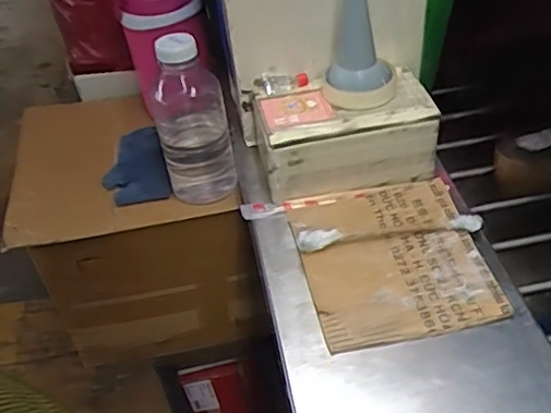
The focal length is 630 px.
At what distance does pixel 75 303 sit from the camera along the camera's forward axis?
3.063ft

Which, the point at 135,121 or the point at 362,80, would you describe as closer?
the point at 362,80

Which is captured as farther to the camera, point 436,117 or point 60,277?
point 60,277

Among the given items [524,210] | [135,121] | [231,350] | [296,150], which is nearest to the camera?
[296,150]

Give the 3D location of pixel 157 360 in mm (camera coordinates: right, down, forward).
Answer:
(-201, 263, 1078)

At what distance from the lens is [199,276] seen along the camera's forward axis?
3.036 feet

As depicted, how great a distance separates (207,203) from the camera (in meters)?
0.88

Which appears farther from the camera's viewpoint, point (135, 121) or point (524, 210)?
point (135, 121)

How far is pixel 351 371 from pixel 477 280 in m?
0.16

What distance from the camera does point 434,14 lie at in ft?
2.45

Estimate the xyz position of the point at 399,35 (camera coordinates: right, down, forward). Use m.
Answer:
(0.148, -0.204, 0.751)

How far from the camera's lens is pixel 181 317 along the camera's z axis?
3.263 feet

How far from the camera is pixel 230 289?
961 millimetres

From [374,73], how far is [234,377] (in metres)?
0.68

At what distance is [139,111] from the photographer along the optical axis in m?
1.04

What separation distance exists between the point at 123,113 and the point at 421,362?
2.252 feet

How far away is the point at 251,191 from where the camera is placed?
0.85 m

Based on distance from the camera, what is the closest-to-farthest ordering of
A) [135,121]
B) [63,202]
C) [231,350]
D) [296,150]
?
[296,150] < [63,202] < [135,121] < [231,350]

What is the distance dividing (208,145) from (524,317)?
1.488 ft

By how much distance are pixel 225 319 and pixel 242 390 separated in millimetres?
234

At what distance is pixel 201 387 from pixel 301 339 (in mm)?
646

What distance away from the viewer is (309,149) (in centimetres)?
68.6

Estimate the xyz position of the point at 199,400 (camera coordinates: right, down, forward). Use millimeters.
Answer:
(-146, 370, 1203)
